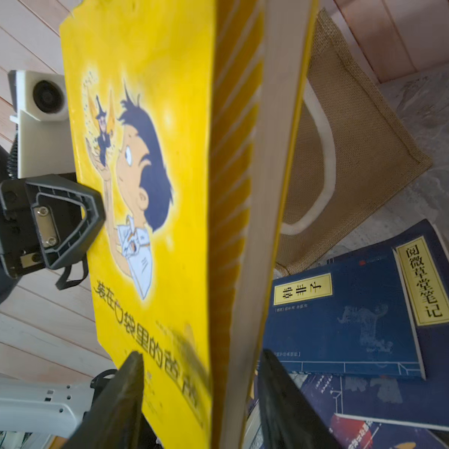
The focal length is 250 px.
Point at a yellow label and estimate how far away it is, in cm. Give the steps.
Position in the image: (430, 303)
Edge pixels: (407, 243), (437, 323)
Size in pixels = sqrt((437 - 407)^2 + (323 - 243)^2) = 85 px
Real size: about 8.8 cm
Distance from the camera = focal length * real size / size in pixels = 250 * 8.8 / 85 = 25.9 cm
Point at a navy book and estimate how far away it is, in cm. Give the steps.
Position in the image: (340, 324)
Edge pixels: (335, 262), (345, 373)
Size in pixels = sqrt((345 - 335)^2 + (373 - 262)^2) = 111 px
Real size: about 12.7 cm
Distance from the camera = focal length * real size / size in pixels = 250 * 12.7 / 111 = 28.6 cm
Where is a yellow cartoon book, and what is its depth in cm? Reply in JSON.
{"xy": [185, 75], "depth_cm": 7.0}
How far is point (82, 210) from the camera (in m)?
0.168
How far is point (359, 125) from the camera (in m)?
0.331
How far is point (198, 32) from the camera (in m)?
0.061
